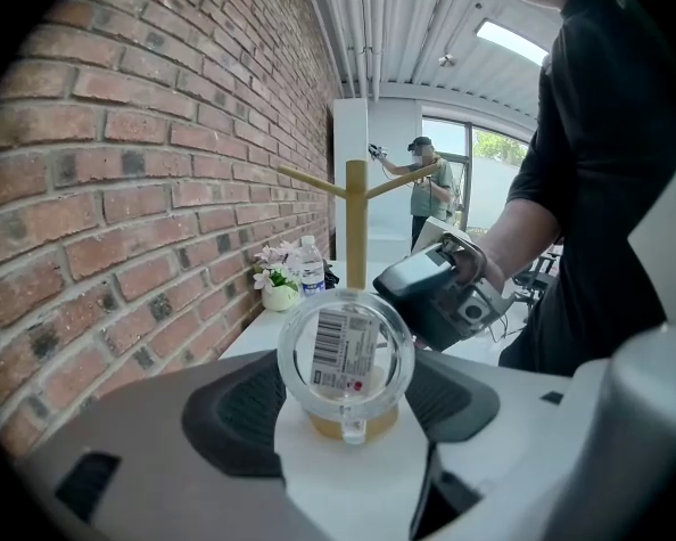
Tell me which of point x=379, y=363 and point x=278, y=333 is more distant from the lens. Point x=278, y=333, it's more distant.
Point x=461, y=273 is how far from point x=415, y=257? Roughly 2.7 in in a straight line.
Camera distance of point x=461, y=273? 6.4 in, roughly.
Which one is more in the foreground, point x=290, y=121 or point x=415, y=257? Point x=415, y=257 is in front.
